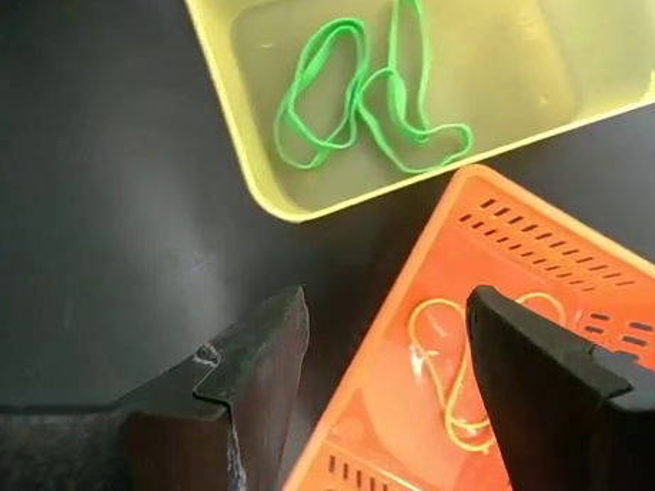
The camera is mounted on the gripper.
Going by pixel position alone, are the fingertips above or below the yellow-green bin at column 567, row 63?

Below.

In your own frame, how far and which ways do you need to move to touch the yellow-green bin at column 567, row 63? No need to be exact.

10 centimetres right; 5 centimetres up; 17 centimetres forward.

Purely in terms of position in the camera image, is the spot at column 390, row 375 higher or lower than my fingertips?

Lower.

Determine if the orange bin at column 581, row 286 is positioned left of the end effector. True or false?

False.

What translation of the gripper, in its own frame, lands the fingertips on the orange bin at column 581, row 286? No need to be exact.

10 centimetres right; 5 centimetres down; 11 centimetres forward.

